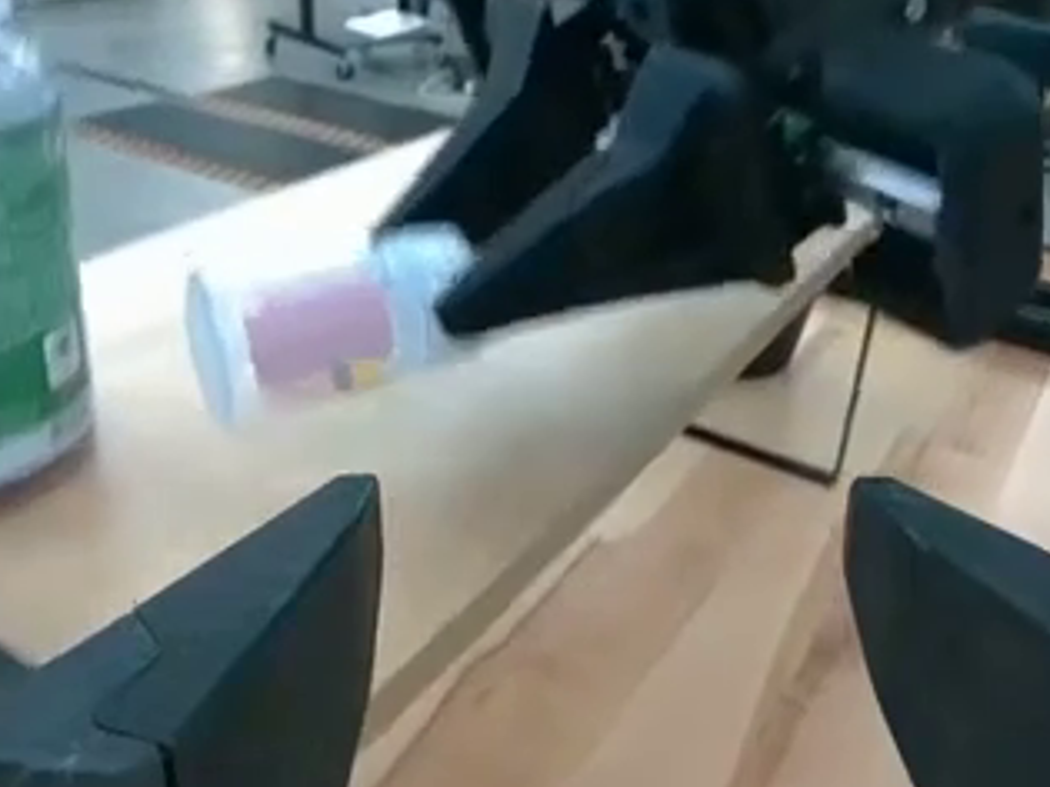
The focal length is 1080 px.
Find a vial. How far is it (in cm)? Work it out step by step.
Location: (315, 328)
Edges: (190, 351), (433, 304)
Size in pixels = √((433 − 190)² + (351 − 304)²) = 248 px
True size ≈ 5.2 cm
Depth = focal length × true size / size in pixels = 1080 × 5.2 / 248 = 22.6 cm
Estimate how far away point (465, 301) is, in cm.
23.2
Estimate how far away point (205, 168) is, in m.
3.23
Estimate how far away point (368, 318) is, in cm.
23.3
